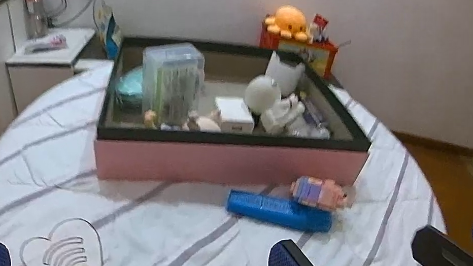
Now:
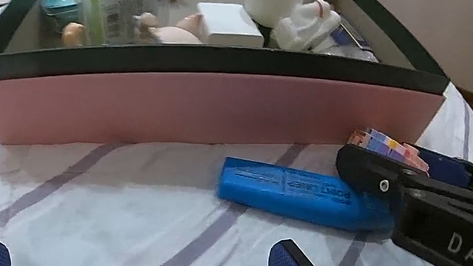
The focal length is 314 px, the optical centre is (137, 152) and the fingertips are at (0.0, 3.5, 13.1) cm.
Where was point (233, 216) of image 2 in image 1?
[236, 219]
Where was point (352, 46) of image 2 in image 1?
[313, 125]
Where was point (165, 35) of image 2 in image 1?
[202, 124]
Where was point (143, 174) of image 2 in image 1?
[188, 198]
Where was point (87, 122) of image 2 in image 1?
[156, 168]
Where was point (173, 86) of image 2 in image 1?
[207, 152]
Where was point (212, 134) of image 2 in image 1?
[224, 177]
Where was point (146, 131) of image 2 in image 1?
[188, 175]
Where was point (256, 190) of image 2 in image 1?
[247, 206]
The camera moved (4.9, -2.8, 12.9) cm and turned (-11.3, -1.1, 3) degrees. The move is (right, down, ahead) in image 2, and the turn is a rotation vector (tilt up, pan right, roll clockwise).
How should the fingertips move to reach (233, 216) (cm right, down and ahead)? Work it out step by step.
Same point in image 1: (236, 219)
Lens distortion: small
With the camera's turn undone = (236, 219) rotated by (11.3, 1.1, -3) degrees = (242, 151)
Shift in y = 151 - 216 = -65 px
Pixels from centre = 151 - 152 = -1 px
Depth = (focal length * move down - pixels from centre * move ahead) / shift = (314 * (-2.8) - (-1) * 12.9) / (-65) = (-879.2 - (-12.9)) / (-65) = -866.3 / (-65) = 13.3 cm
Right of the camera ≈ 4.3 cm
Down from the camera ≈ 2.8 cm
From the fingertips = (right, down, depth) - fingertips = (4.3, 2.8, 13.3) - (0.0, 3.5, 13.1) = (4.3, -0.7, 0.2) cm
Between the fingers? maybe
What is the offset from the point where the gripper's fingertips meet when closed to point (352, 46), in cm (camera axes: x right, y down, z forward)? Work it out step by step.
Same point in image 1: (313, 125)
Lens distortion: too large to triangulate
Depth by eye ≈ 18.5 cm
Right of the camera ≈ 16.2 cm
Down from the camera ≈ -7.9 cm
From the fingertips = (right, down, depth) - fingertips = (16.2, -7.9, 18.5) - (0.0, 3.5, 13.1) = (16.2, -11.4, 5.4) cm
Between the fingers? no
